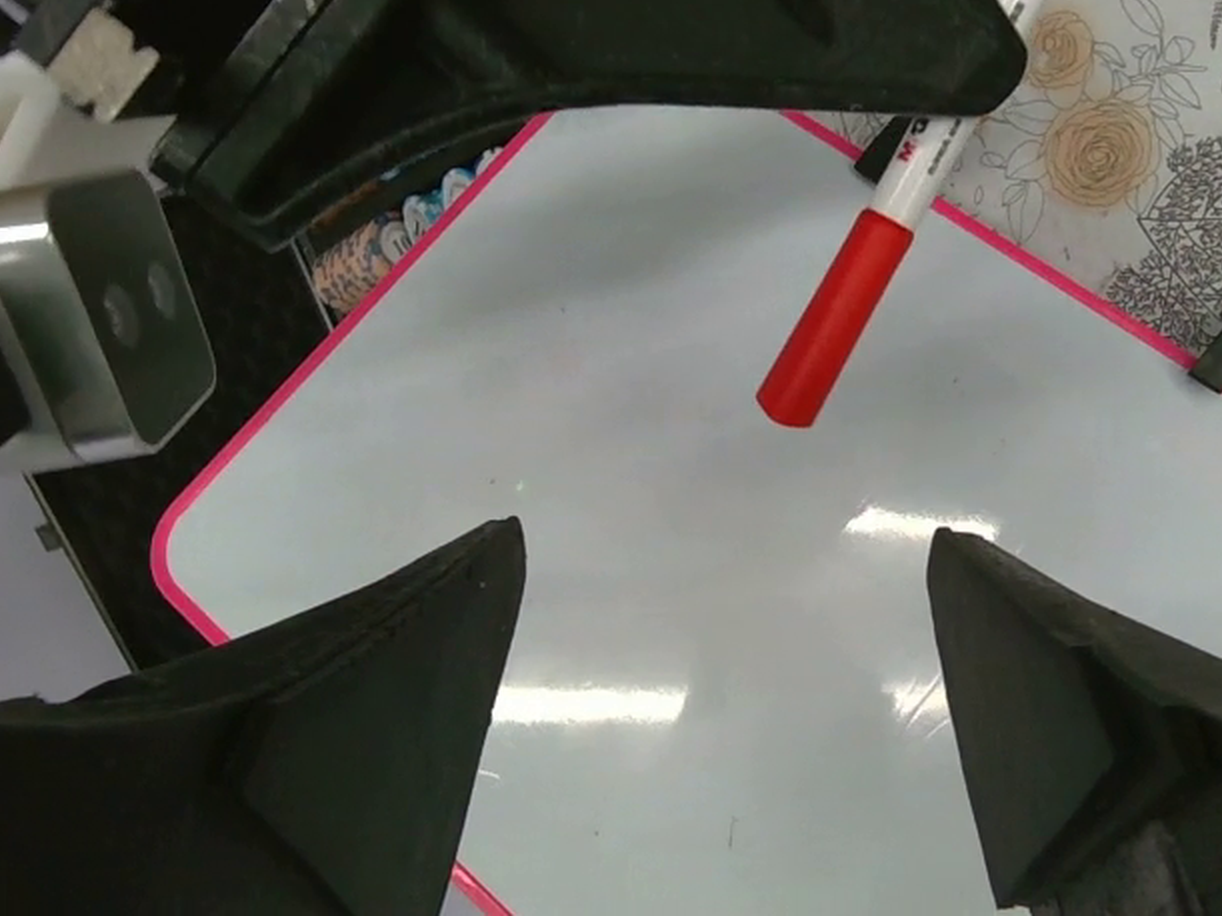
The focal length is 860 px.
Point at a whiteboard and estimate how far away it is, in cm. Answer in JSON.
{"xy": [725, 777], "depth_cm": 28.7}
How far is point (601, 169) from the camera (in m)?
0.352
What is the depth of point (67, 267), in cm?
11.2
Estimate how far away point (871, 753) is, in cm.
28.9
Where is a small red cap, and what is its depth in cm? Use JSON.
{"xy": [813, 357], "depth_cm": 15.9}
